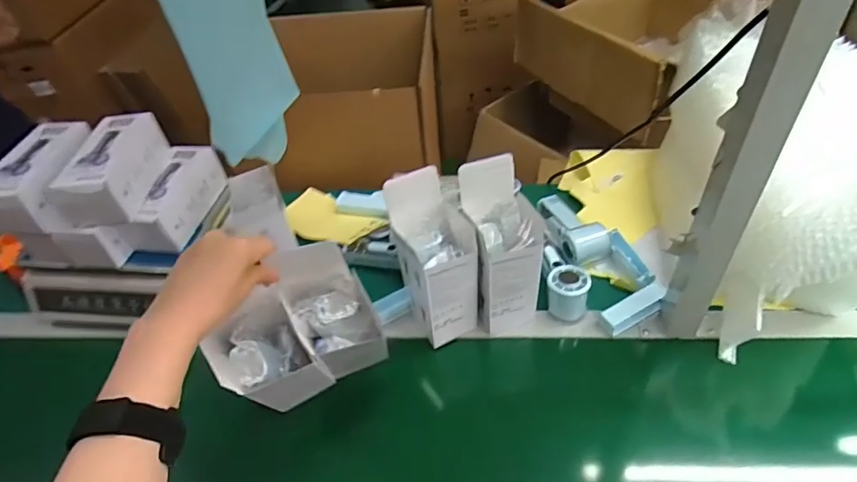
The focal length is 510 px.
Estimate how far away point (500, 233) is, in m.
0.63
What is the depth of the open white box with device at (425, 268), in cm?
66.5
